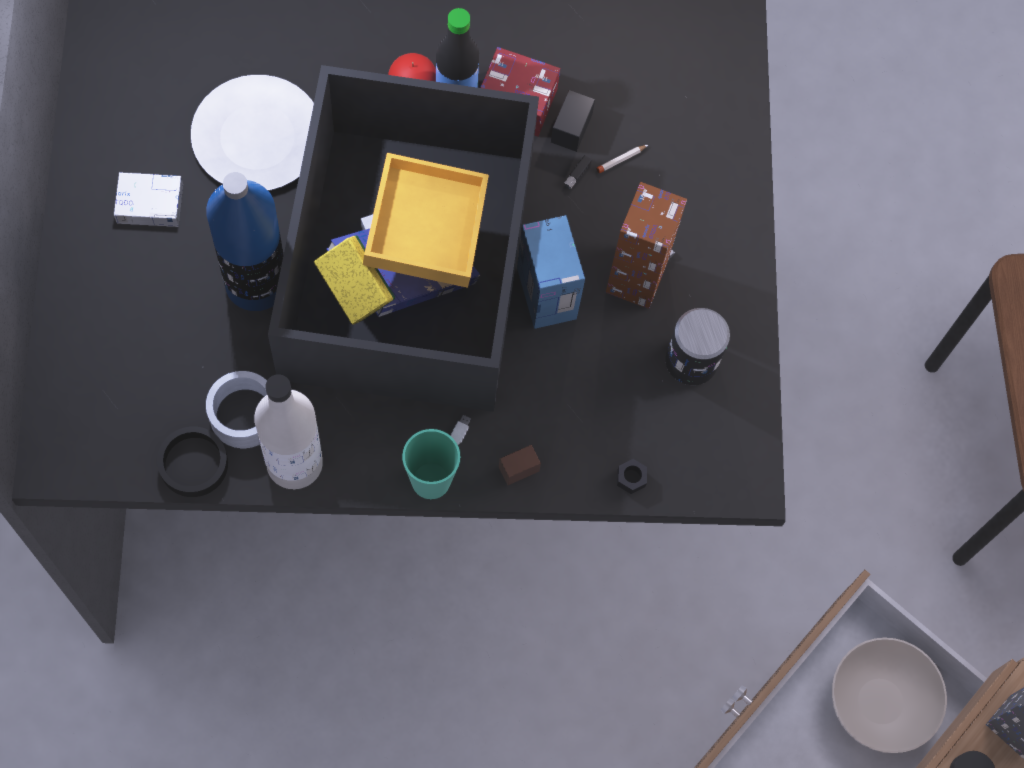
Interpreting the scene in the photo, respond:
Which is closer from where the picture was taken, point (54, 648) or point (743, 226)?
point (743, 226)

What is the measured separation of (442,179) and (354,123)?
0.644ft

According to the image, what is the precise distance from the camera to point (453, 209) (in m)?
2.463

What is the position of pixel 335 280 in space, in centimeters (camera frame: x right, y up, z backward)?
(-23.3, 13.7, -240.7)

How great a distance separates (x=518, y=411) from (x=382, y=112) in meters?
0.464

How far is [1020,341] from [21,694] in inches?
71.61

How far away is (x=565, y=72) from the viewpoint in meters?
2.691

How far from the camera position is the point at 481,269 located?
2573mm

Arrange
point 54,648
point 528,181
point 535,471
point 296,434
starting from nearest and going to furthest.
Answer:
point 296,434 < point 535,471 < point 528,181 < point 54,648

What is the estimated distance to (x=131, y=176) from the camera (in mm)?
2569

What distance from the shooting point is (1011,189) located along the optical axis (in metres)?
3.631

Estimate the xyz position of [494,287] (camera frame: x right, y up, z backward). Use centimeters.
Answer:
(-2.5, 13.6, -256.4)

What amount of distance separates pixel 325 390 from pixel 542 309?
1.043ft

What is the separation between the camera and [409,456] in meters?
2.400

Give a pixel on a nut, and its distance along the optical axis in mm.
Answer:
(638, 469), 2470 mm

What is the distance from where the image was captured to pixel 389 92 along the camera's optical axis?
250.5 cm

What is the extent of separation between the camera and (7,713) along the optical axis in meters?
3.186

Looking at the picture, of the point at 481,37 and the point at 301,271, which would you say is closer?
the point at 301,271
